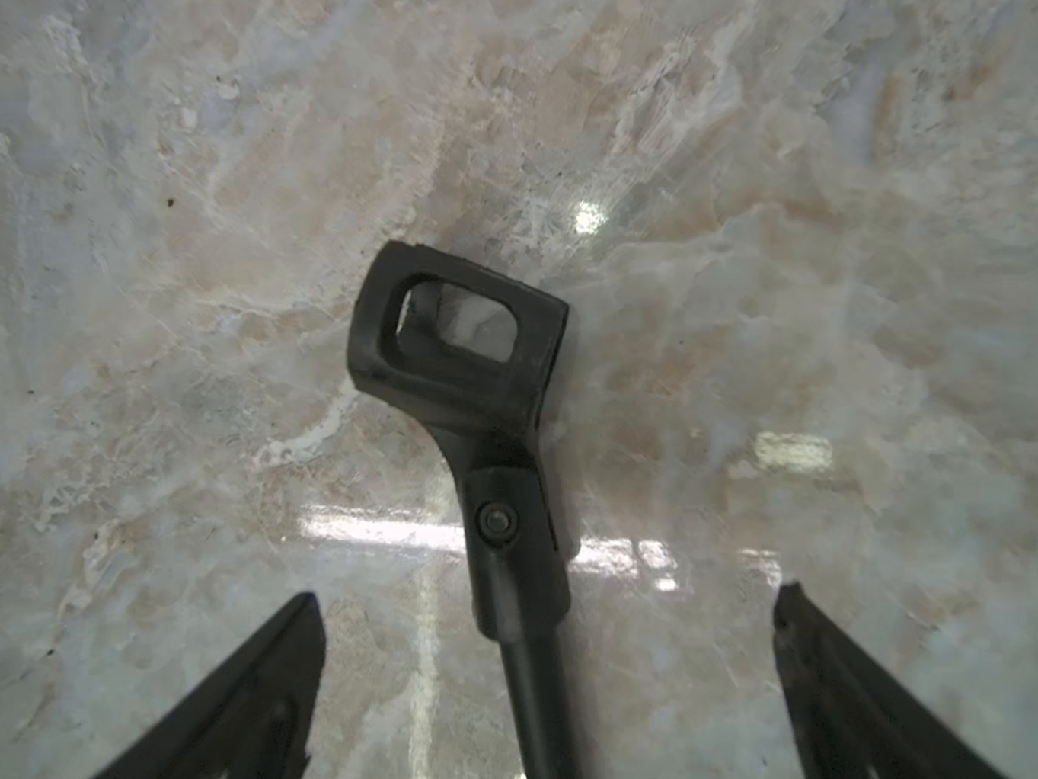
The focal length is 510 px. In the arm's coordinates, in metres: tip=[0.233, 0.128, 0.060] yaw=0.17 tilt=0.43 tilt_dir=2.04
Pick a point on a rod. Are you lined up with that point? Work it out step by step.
Rod: at (521, 527)
Going straight down, the gripper lands at: (585, 502)
Gap right in the image ≈ -0.014 m
Gap up in the image ≈ 0.002 m
Image right, in the arm's axes = (cos(yaw), sin(yaw)) = (cos(0.17), sin(0.17)) = (0.986, 0.169)
Image up, in the arm's axes = (-sin(yaw), cos(yaw)) = (-0.169, 0.986)
Move = gap right × image right + gap up × image up = -0.014 × (0.986, 0.169) + 0.002 × (-0.169, 0.986) = (-0.014, 0.000) m
Goal = tip + move = (0.233, 0.128) + (-0.014, 0.000) = (0.219, 0.128) m
Distance to move = √((-0.014)² + 0.000²) = 0.014 m
Lined up (within 0.02 m)? 0.014 < 0.02, so yes
